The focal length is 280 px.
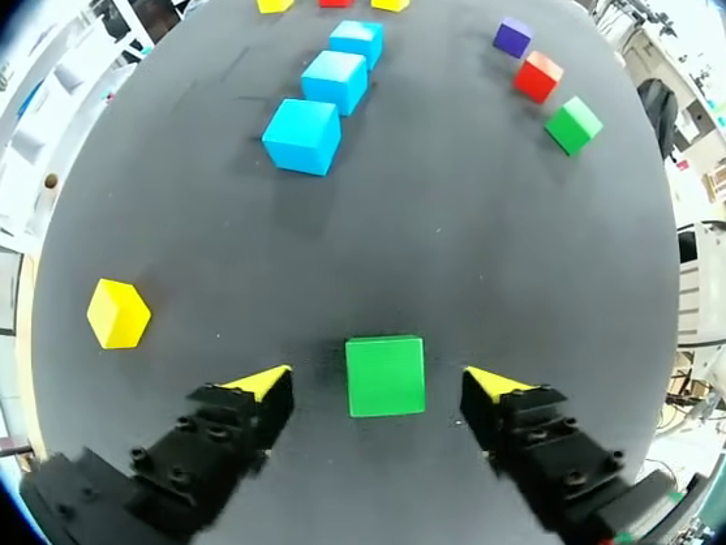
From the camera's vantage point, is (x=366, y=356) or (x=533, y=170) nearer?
(x=366, y=356)

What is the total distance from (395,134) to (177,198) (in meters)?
0.145

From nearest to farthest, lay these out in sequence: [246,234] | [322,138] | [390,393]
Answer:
1. [390,393]
2. [322,138]
3. [246,234]

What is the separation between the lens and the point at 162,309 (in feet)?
0.436

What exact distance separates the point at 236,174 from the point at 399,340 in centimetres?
13.3

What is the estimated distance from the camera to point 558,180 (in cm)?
14.3

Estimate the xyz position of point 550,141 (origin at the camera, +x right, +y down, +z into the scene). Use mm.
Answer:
(136, -96, 149)

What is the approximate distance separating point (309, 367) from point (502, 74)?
10.02 inches

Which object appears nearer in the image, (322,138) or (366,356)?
(366,356)

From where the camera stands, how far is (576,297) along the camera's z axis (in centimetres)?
12.9

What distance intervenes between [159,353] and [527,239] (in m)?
0.229

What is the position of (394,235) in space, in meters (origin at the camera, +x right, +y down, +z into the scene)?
(0.016, -0.019, 0.137)

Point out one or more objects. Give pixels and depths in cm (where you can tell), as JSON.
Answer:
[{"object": "lone yellow cube", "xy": [117, 312]}, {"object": "worktop", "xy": [468, 250], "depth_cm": 13.5}]

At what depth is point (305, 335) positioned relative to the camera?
13.0 centimetres

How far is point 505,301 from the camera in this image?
130 mm

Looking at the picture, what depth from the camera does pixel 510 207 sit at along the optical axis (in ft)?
0.457

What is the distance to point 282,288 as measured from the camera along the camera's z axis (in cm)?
13.4

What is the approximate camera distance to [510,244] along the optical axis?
13.5 cm
